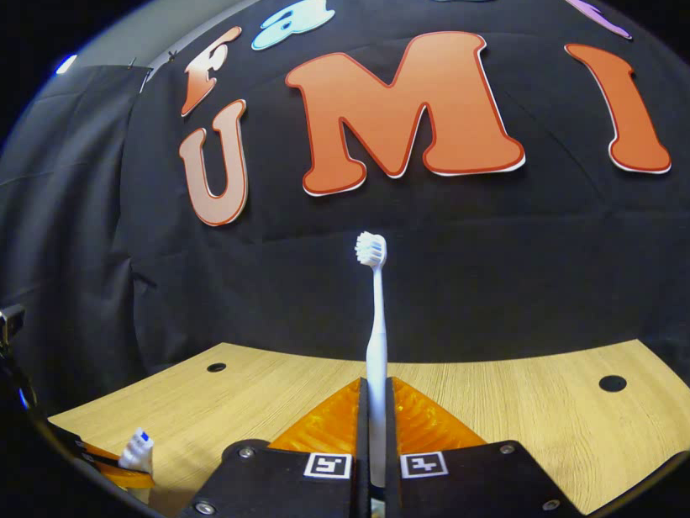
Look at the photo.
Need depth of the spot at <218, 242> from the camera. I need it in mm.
~609 mm
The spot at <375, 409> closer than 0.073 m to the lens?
no
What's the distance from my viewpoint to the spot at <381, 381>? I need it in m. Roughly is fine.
~0.14 m
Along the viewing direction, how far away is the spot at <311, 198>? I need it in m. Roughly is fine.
~0.46 m
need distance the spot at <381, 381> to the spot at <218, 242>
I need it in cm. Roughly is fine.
~59 cm
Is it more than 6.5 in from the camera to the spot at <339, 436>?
no
